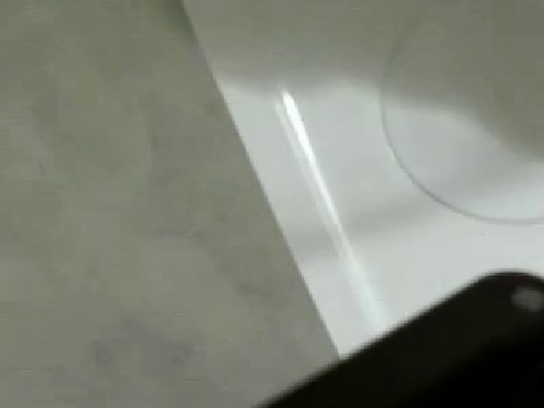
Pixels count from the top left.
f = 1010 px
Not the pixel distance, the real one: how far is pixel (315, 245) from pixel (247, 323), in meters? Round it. 0.26 meters
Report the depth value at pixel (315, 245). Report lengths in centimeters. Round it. 20 centimeters
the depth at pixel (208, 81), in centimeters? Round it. 39 centimeters
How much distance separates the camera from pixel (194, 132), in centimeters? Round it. 41 centimeters
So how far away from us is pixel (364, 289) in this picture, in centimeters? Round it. 20 centimeters
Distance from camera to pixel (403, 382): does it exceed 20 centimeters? no
